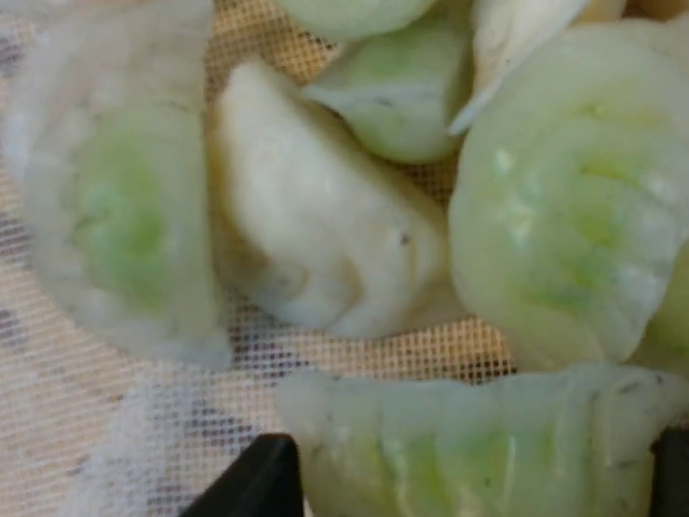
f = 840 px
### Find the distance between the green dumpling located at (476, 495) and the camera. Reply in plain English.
The green dumpling located at (476, 495) lies at roughly 3.8 inches from the camera.

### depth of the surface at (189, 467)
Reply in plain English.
The surface at (189, 467) has a depth from the camera of 5.6 inches.

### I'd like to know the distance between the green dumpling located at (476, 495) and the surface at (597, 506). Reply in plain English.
The distance from the green dumpling located at (476, 495) to the surface at (597, 506) is 0.6 inches.

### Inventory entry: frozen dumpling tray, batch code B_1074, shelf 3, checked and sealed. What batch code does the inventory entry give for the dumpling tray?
B_1074

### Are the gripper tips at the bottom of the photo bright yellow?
No, they are black.

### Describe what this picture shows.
Several pale green and whitish dumpling-like pieces lie on a woven mesh cloth, with dark gripper tips at the bottom edge.

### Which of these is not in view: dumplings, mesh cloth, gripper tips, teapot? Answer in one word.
Teapot

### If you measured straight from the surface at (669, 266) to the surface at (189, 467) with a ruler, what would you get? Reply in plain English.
The 3D distance between the surface at (669, 266) and the surface at (189, 467) comes to 3.3 inches.

